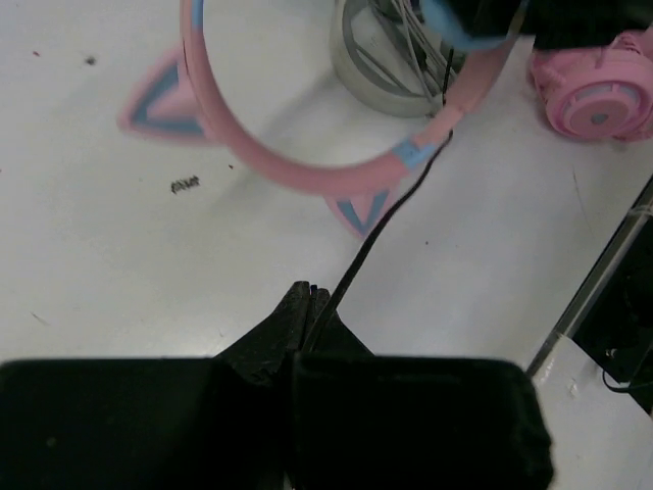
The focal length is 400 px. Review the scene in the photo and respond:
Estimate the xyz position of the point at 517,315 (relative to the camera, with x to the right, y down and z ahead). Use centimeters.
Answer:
(20.5, 7.2, 42.7)

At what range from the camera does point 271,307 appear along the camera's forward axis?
1.261 ft

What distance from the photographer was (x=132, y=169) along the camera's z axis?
1.288ft

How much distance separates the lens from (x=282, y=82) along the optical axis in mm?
446

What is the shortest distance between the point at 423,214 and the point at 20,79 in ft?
1.42

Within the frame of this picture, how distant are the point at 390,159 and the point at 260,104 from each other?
0.23 metres

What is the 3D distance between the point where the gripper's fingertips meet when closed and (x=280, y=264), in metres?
0.25

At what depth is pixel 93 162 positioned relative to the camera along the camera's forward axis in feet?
1.27

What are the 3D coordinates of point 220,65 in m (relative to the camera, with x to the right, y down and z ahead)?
(-0.116, -0.201, 0.438)

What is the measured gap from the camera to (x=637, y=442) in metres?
0.41

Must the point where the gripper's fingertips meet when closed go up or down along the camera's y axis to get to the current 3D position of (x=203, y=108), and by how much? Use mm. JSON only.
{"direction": "up", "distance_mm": 91}

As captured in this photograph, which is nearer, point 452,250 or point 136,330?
point 136,330

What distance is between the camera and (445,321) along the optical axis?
1.349 feet

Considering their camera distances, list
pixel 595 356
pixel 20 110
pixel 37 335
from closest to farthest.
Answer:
1. pixel 37 335
2. pixel 20 110
3. pixel 595 356

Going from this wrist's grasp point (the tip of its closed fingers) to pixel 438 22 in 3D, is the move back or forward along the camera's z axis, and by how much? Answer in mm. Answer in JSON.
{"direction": "forward", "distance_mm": 50}

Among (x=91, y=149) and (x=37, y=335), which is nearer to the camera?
(x=37, y=335)

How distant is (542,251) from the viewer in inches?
17.79

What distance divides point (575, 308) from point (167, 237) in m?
0.44

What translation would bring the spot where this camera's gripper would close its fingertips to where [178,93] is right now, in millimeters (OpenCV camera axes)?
(-73, -99, 63)

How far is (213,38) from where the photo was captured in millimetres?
445

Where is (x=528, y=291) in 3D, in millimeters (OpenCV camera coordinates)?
(221, 47, 437)

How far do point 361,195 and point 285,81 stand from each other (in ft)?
0.81

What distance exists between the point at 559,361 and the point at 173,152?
455 millimetres

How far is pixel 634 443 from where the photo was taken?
0.41m

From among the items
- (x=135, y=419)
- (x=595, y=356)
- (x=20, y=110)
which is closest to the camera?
(x=135, y=419)

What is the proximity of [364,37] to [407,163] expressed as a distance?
11.59 inches
